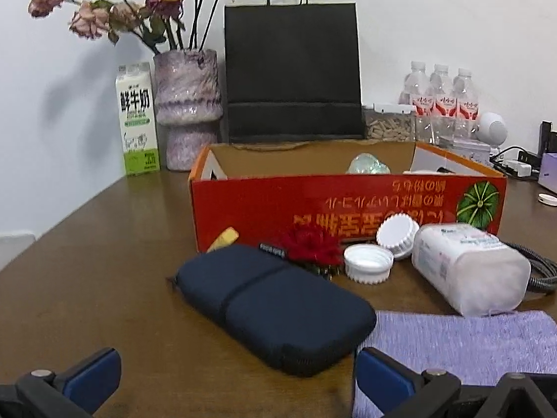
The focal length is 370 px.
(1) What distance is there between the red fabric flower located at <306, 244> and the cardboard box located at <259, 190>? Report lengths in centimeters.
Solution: Measured in 3D, the distance from the red fabric flower located at <306, 244> to the cardboard box located at <259, 190> is 6.3 cm.
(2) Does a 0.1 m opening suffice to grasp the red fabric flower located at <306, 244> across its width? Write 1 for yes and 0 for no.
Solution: 1
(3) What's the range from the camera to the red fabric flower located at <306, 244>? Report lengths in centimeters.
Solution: The z-distance from the camera to the red fabric flower located at <306, 244> is 28.9 cm.
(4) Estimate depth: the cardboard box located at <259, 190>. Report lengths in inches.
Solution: The cardboard box located at <259, 190> is at a depth of 12.3 in.
